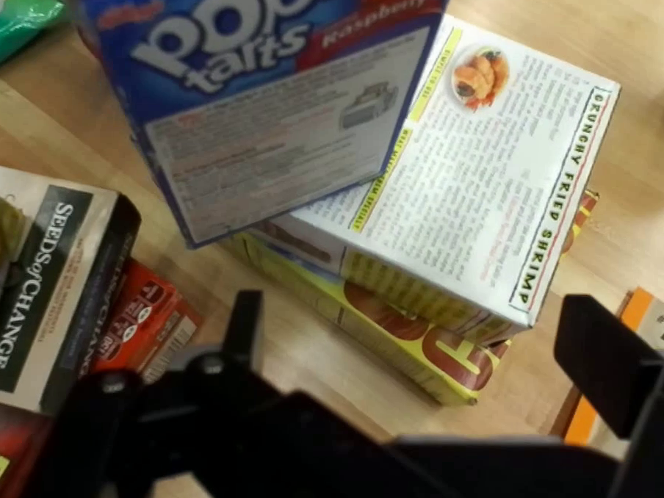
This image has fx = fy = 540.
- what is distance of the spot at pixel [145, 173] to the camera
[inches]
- roughly 14.3 in
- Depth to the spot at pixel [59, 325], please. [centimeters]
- roughly 23.2 cm
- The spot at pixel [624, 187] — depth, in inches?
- roughly 15.0 in
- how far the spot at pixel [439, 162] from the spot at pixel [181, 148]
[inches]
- roughly 5.3 in
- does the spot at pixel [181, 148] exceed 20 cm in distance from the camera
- no
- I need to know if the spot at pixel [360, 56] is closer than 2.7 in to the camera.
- no
